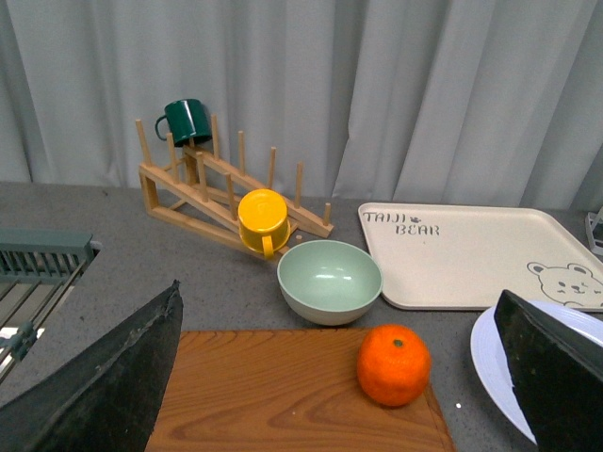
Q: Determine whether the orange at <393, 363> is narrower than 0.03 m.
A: No.
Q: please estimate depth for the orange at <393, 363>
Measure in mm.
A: The z-distance from the camera to the orange at <393, 363> is 352 mm.
